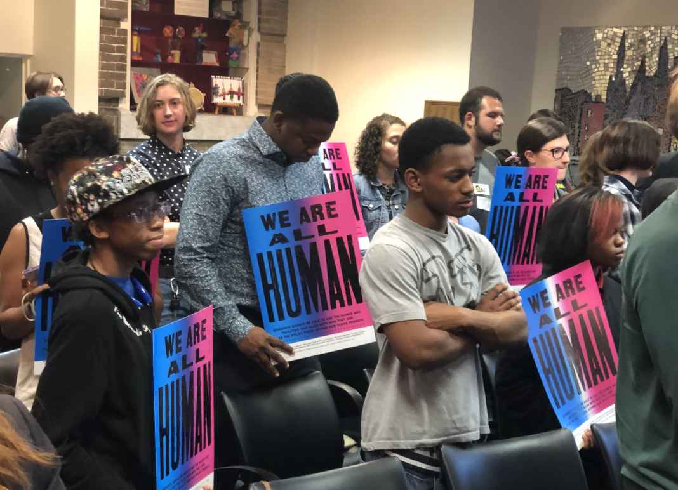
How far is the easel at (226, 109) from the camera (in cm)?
994.5
